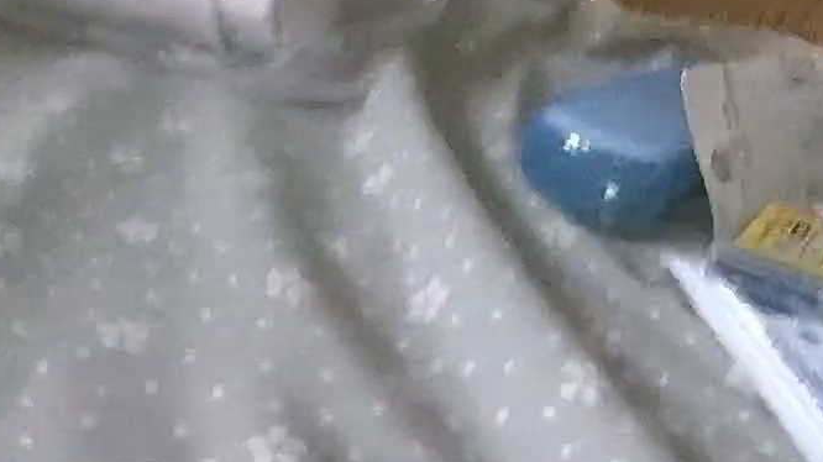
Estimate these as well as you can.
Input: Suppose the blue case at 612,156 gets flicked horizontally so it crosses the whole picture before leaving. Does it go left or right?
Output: left
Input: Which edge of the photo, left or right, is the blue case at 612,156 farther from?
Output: left
